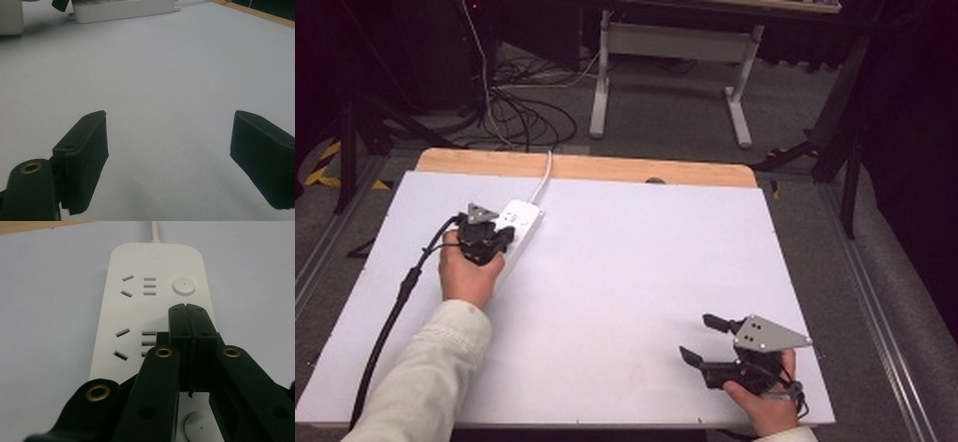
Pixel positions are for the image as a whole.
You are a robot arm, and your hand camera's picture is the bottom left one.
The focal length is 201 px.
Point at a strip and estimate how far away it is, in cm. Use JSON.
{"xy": [128, 304], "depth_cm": 12.0}
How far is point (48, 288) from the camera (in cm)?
16.3
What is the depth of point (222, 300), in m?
0.17
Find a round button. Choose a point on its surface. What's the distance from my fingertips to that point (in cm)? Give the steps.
Where the fingertips would meet: pixel (180, 322), depth ≈ 10.8 cm
Round button: pixel (184, 285), depth ≈ 12.8 cm
Ahead = object depth - fingertip depth = 12.8 - 10.8 = 2.0 cm
Right of the fingertips ≈ 0.4 cm
Down from the fingertips ≈ -2.5 cm
Total distance = √(ahead² + right² + down²) = √(2.0² + 0.4² + (-2.5)²) = 3.2 cm
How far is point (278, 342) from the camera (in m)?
0.15
